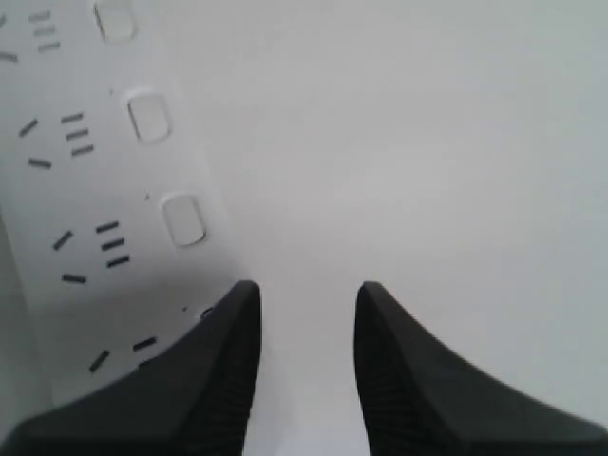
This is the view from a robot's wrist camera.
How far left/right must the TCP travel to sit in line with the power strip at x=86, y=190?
Estimate: 3.0 inches left.
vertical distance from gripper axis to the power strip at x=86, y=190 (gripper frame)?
Roughly 0.9 inches up.
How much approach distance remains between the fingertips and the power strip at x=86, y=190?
Still 2.2 inches.
